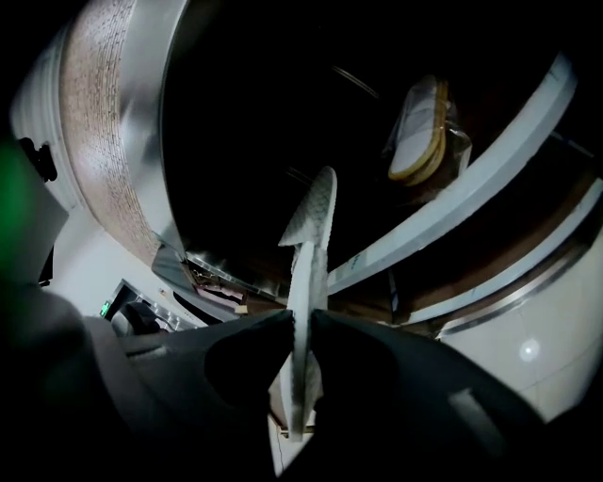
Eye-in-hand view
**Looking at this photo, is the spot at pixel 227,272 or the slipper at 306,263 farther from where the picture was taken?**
The spot at pixel 227,272

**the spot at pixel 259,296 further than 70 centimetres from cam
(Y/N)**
N

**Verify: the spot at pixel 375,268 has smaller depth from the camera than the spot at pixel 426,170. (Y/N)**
N

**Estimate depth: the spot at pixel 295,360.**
Approximately 9.1 centimetres

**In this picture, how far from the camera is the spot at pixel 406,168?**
Approximately 12.8 centimetres

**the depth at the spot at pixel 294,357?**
Approximately 9.1 centimetres

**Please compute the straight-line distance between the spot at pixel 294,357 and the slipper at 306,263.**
Approximately 7.5 centimetres

